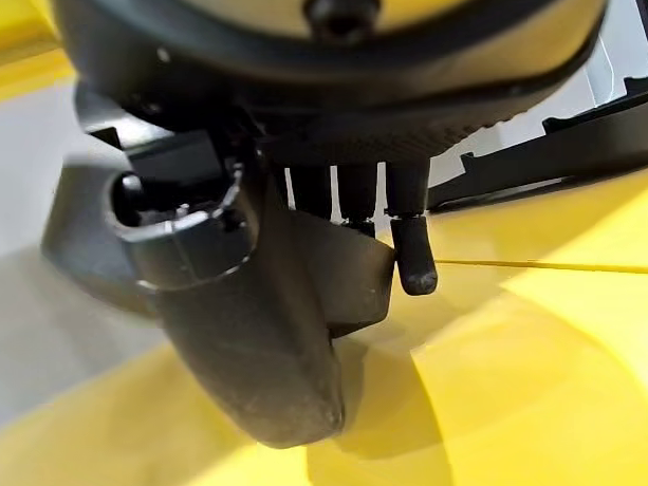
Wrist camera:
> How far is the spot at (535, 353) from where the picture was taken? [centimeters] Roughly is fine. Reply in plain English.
The distance between the lens and the spot at (535, 353) is 11 cm.
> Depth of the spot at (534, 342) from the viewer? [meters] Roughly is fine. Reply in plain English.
The camera sees the spot at (534, 342) at a depth of 0.12 m.
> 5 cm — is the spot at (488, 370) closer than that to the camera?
no
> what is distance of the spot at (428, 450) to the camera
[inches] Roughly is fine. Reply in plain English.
The distance from the camera to the spot at (428, 450) is 4 in.
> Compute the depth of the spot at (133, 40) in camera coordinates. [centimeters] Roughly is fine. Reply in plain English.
In camera coordinates, the spot at (133, 40) has a depth of 4 cm.
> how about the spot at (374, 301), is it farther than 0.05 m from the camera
yes
